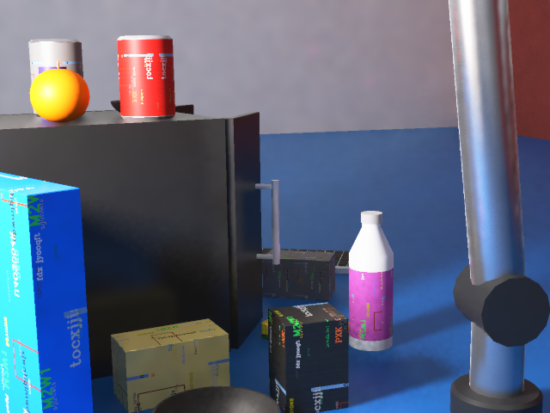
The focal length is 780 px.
**If I'm looking through this camera, how far away is the bottle seen at [370, 286]? Measure in meters.**
1.080 m.

**Determine the distance from the box seen at [308, 358] to the can seen at [146, 77]. Measure in meters.**
0.423 m.

**What depth does the camera see the can seen at [146, 77] at? Measure in meters.**
1.025 m.

**I want the depth gap: how far behind the spot at [4, 385] is the spot at [530, 155]? Measure in meters.**
2.508 m.

**Estimate the camera's range to the spot at [321, 95]. Measure in meters.**
4.519 m.

**Could you estimate how far the box seen at [308, 358] is from the camera? Measure in meters.**
0.892 m.

**Work out how far the bottle seen at [370, 286] is from the spot at [496, 302]. Measure in meters.**
0.278 m.

